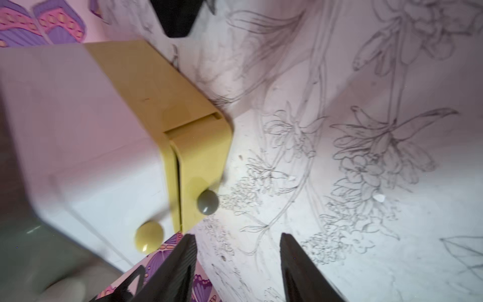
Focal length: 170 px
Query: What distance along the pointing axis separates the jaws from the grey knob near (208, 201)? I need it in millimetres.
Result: The grey knob near (208, 201): 95 mm.
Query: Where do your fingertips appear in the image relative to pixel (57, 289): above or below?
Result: The fingertips appear above pixel (57, 289) in the image.
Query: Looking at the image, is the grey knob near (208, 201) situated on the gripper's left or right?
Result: I'm going with left.
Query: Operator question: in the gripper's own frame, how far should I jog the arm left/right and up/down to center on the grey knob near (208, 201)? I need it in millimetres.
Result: It's 37 mm to the left and 59 mm down.
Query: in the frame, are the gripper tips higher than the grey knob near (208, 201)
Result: No.
